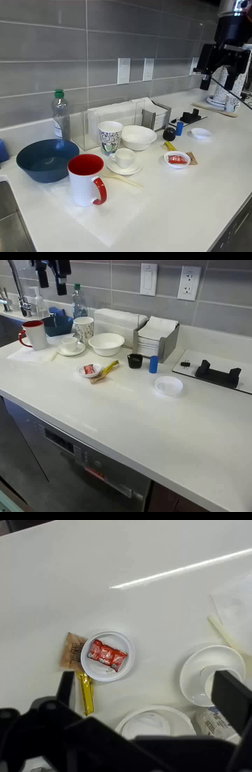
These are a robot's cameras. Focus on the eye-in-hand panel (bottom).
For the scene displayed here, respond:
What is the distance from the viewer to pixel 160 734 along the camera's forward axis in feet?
1.63

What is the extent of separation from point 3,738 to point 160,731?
44.0cm

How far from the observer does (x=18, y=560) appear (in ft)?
1.26

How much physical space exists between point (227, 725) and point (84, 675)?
0.25m

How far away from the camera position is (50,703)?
11.2 cm

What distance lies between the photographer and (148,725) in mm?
491

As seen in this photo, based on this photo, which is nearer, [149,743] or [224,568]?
[149,743]

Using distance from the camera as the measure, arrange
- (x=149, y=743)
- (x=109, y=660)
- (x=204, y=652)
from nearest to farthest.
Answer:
(x=149, y=743) → (x=109, y=660) → (x=204, y=652)

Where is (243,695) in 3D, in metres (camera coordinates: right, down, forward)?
(0.058, 0.024, 0.134)

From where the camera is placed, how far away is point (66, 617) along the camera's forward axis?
0.42 metres

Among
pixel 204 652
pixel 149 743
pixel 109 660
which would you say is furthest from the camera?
pixel 204 652

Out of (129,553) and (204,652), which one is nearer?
(129,553)

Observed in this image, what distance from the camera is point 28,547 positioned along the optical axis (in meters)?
0.38

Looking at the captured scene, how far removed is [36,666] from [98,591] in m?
0.17

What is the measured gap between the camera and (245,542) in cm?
43.5

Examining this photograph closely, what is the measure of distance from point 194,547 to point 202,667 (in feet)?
0.68

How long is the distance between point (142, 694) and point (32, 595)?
0.876 ft

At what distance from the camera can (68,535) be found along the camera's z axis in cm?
38.6

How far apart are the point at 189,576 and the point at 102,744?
0.40 m

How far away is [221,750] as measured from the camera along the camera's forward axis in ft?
0.31

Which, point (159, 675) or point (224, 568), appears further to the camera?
point (159, 675)

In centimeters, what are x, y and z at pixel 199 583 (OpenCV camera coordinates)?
(12.0, -10.3, 44.4)

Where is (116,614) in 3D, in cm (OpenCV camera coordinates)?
(-1.7, -5.4, 43.6)
